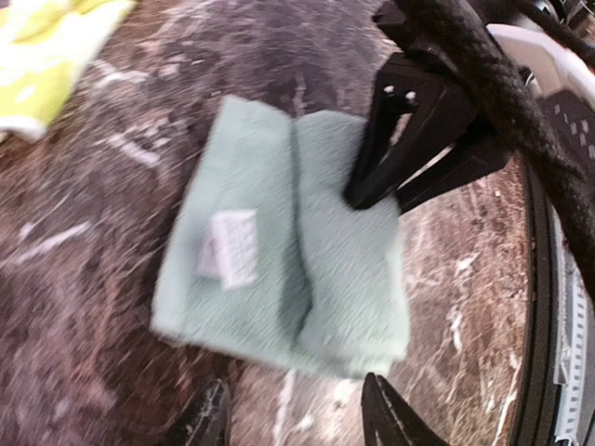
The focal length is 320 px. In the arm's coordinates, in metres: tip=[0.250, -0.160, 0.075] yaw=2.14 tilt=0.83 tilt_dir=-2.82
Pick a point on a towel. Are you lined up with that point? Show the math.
Towel: pixel (323, 310)
Going straight down, the gripper lands at: (263, 376)
Error right in the image ~ 0.015 m
Error up in the image ~ 0.029 m
Image right, in the arm's axes = (cos(yaw), sin(yaw)) = (cos(2.14), sin(2.14)) = (-0.539, 0.842)
Image up, in the arm's axes = (-sin(yaw), cos(yaw)) = (-0.842, -0.539)
Move = error right * image right + error up * image up = 0.015 * (-0.539, 0.842) + 0.029 * (-0.842, -0.539) = (-0.033, -0.003) m
Goal = tip + move = (0.250, -0.160) + (-0.033, -0.003) = (0.217, -0.163) m
Length of the move = sqrt((-0.033)**2 + (-0.003)**2) = 0.033 m
Lined up (within 0.02 m)? 0.033 >= 0.02, so no
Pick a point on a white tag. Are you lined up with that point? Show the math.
White tag: pixel (230, 246)
Going straight down, the gripper lands at: (263, 376)
Error right in the image ~ -0.022 m
Error up in the image ~ 0.055 m
Image right, in the arm's axes = (cos(yaw), sin(yaw)) = (cos(2.14), sin(2.14)) = (-0.539, 0.842)
Image up, in the arm's axes = (-sin(yaw), cos(yaw)) = (-0.842, -0.539)
Move = error right * image right + error up * image up = -0.022 * (-0.539, 0.842) + 0.055 * (-0.842, -0.539) = (-0.034, -0.048) m
Goal = tip + move = (0.250, -0.160) + (-0.034, -0.048) = (0.216, -0.208) m
Length of the move = sqrt((-0.034)**2 + (-0.048)**2) = 0.059 m
Lined up (within 0.02 m)? 0.059 >= 0.02, so no
